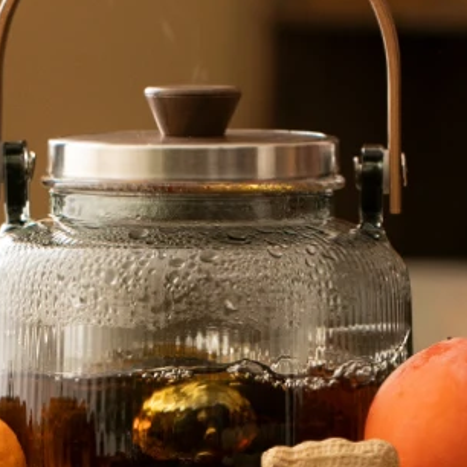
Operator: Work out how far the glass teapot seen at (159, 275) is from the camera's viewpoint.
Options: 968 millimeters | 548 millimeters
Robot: 968 millimeters
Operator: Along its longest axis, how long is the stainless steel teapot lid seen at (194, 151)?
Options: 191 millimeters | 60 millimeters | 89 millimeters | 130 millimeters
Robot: 89 millimeters
